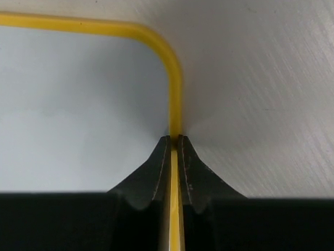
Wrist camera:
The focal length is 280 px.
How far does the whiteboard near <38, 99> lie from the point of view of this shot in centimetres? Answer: 16.9 cm
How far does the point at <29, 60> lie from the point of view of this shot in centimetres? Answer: 15.4 cm
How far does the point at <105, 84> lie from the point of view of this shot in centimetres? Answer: 14.6 cm
